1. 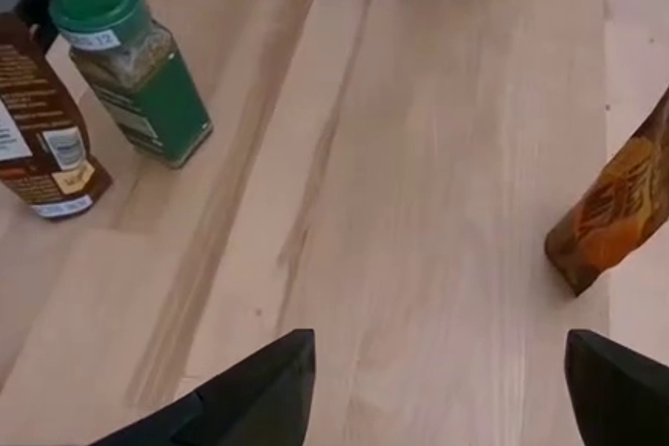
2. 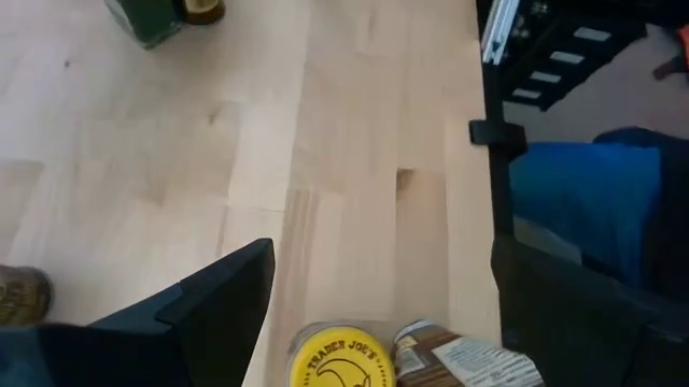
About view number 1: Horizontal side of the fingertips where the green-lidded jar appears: left
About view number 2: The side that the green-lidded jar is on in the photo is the left.
